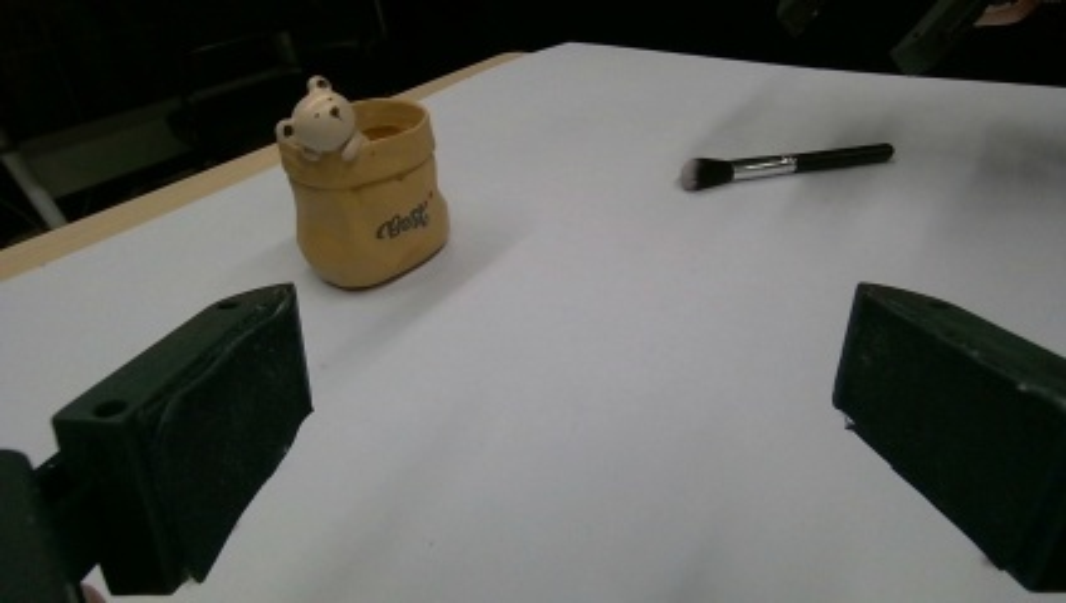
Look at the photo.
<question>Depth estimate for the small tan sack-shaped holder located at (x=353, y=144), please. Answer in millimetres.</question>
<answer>That's 250 millimetres.</answer>
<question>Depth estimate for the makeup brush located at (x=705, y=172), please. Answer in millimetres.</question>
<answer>That's 358 millimetres.</answer>
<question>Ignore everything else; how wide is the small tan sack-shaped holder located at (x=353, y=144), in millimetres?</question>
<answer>Maybe 70 millimetres.</answer>
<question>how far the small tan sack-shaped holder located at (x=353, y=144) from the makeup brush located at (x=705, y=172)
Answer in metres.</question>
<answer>It's about 0.224 metres.</answer>
